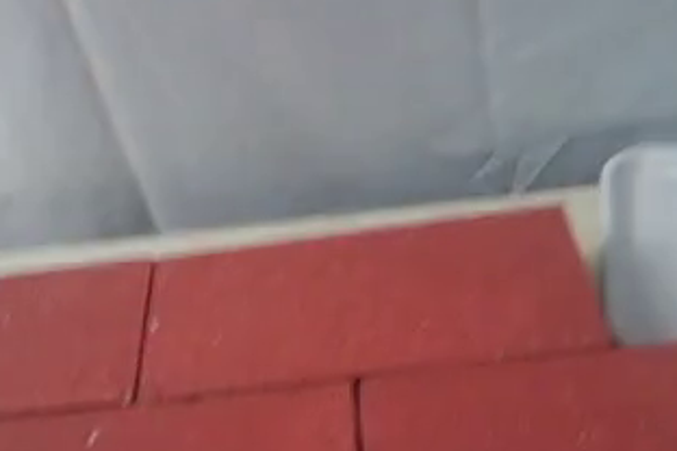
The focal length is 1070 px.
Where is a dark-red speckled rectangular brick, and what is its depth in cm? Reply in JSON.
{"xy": [487, 289], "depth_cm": 56.4}
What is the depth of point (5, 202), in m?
0.781
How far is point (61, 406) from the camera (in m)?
0.556
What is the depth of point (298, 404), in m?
0.526
